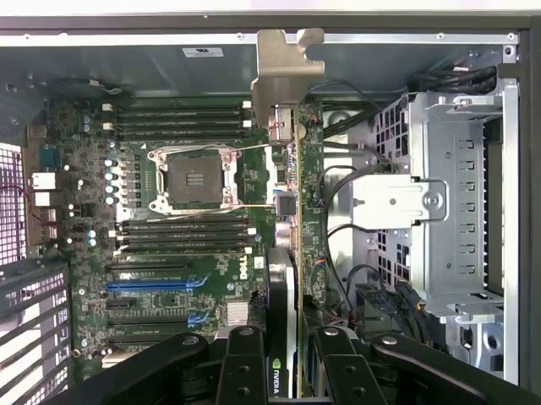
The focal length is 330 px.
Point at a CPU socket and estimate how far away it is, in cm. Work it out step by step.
Location: (194, 175)
Endpoints: (156, 180), (234, 178)
Apparent span = √((234 − 156)² + (180 − 178)²) = 78 px
Actual span ≈ 8.6 cm
Depth = focal length × actual span / apparent span = 330 × 8.6 / 78 = 36.4 cm
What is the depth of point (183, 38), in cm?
21.9
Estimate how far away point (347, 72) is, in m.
0.299
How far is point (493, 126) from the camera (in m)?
0.296
